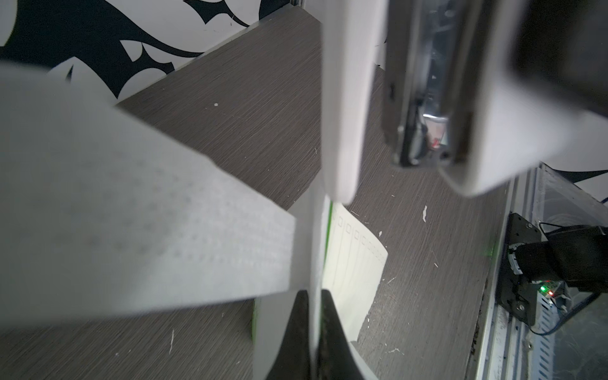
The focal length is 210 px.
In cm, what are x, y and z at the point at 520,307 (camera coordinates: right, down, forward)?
(37.8, 21.0, 37.9)

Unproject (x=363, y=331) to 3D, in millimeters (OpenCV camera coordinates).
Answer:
(80, 208, 317)

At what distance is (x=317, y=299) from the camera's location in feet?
0.254

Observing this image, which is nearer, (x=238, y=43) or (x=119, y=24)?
(x=119, y=24)

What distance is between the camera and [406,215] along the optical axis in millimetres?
414

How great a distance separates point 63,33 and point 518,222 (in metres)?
0.845

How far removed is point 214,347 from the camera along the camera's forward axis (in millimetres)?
271

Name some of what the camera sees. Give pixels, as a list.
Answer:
- white stapler [427,98]
- white bag handle [131,214]
- cream receipt [353,263]

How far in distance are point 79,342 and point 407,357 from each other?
1.396ft

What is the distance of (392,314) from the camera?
336mm

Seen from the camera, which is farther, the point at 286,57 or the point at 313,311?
the point at 286,57

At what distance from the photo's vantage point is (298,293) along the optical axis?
3.36 inches

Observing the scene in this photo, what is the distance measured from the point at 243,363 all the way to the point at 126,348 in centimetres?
13.8

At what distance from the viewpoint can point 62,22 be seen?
284 millimetres

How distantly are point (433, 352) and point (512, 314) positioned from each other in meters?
0.182

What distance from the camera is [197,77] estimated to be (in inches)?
17.08

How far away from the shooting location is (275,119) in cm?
43.6
